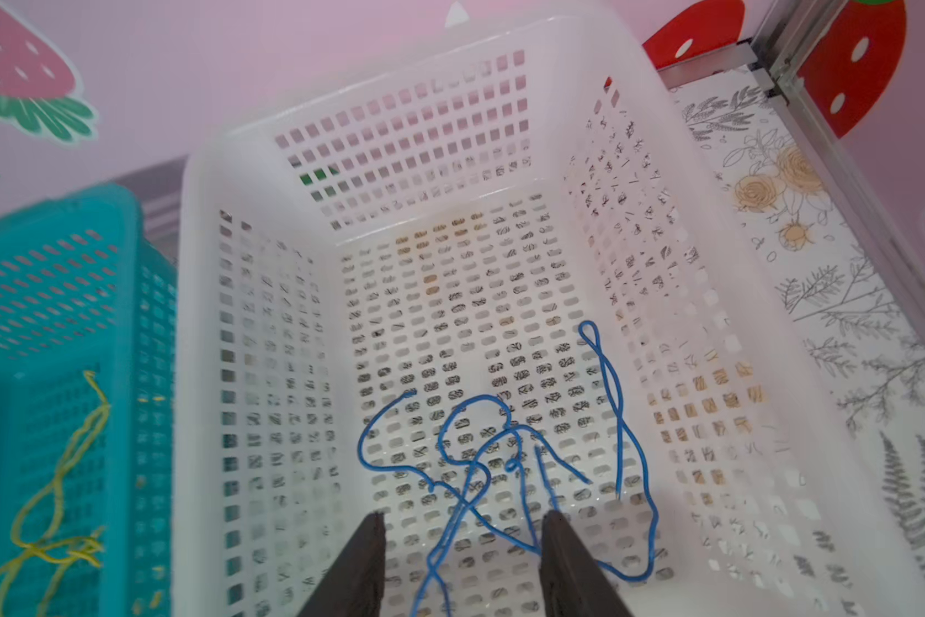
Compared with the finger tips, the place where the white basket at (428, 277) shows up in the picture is higher.
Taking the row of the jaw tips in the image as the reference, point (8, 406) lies above it.
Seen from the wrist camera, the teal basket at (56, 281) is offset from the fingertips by 28.7 cm left.
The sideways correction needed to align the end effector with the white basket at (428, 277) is 2.4 cm left.
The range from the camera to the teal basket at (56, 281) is 26.4 cm.
